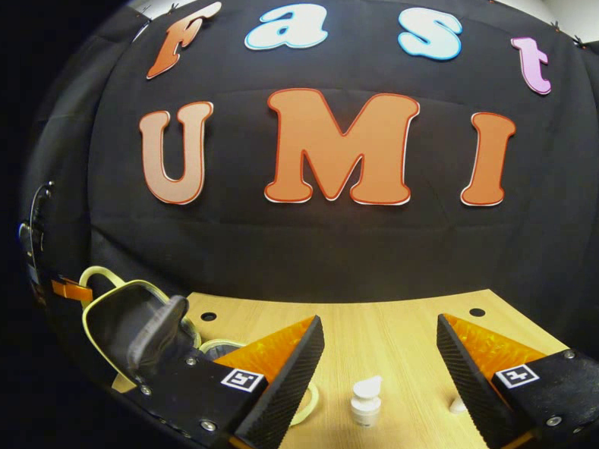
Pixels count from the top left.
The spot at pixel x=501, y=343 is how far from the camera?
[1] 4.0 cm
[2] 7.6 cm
2
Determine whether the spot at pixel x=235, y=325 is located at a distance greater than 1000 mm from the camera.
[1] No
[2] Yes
1
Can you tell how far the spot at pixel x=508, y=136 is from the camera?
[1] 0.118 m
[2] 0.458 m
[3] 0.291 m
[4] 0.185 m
2
